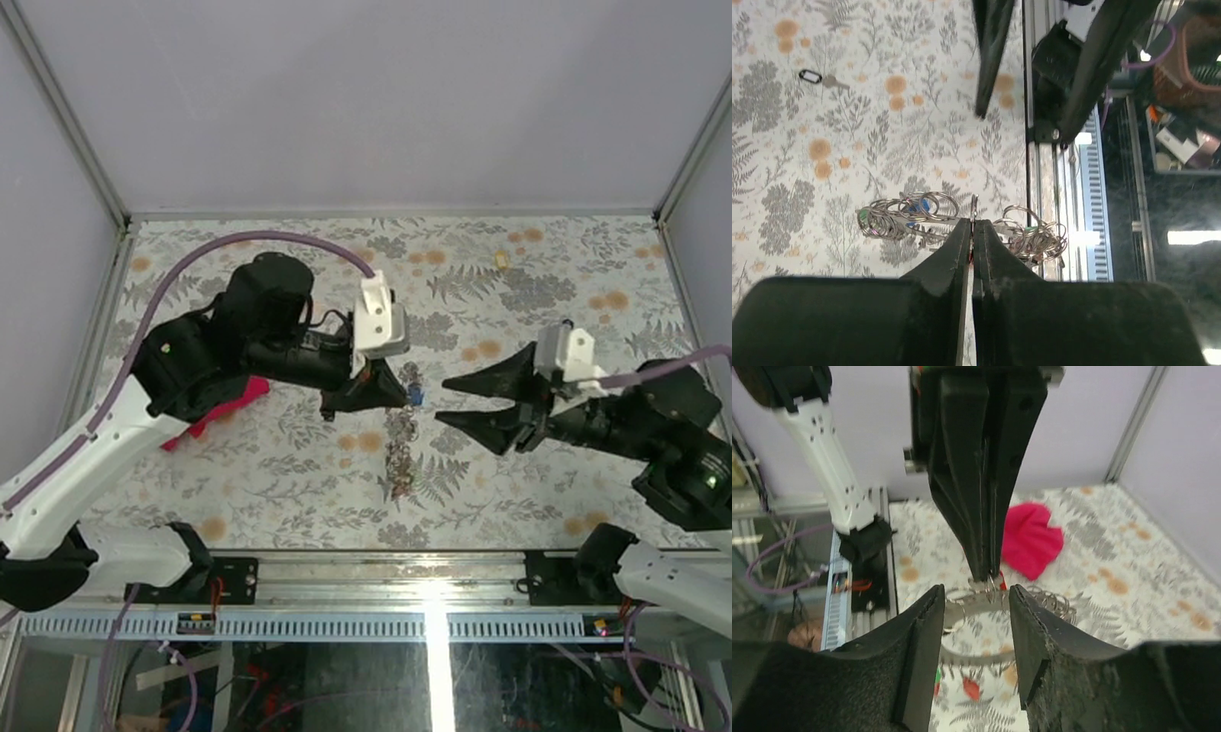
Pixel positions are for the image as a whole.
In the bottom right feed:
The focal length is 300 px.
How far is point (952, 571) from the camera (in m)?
0.648
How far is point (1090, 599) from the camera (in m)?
0.624
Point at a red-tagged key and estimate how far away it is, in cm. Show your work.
Pixel: (971, 687)
Edge pixels: (963, 680), (979, 696)
Apparent span = √((979 − 963)² + (696 − 680)²) = 23 px
True span ≈ 3.6 cm
Distance from the camera = focal length × true span / apparent span = 300 × 3.6 / 23 = 47.0 cm
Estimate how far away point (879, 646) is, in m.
0.072
